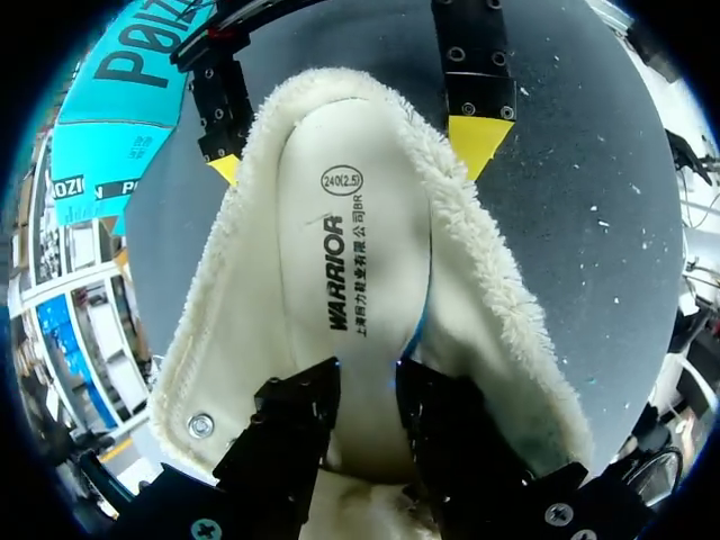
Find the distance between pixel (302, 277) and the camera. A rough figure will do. 10cm
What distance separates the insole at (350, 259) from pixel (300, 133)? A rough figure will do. 6cm
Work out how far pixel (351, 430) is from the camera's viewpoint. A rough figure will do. 10cm
